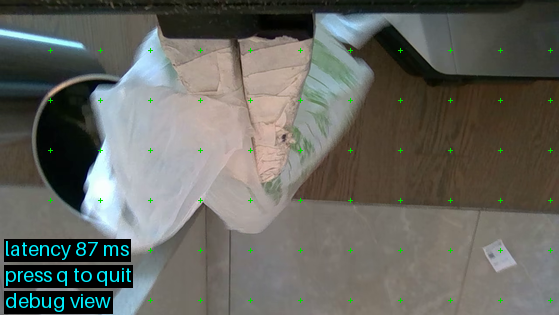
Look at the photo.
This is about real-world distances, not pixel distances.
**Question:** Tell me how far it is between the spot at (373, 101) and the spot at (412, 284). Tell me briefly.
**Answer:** Somewhere around 19.2 in.

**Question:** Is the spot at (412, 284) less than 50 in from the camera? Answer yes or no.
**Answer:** Yes

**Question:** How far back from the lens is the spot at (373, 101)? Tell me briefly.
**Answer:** Maybe 24.8 in.

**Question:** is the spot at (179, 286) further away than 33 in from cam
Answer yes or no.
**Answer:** No

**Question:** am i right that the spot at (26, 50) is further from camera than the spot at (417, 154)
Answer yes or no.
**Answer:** No

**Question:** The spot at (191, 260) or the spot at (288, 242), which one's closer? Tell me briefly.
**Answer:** The spot at (191, 260) is closest.

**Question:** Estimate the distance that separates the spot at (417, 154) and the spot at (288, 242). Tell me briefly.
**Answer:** Close to 14.7 in.

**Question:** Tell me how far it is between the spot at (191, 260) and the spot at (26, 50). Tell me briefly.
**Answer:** Straight line: 19.2 in.

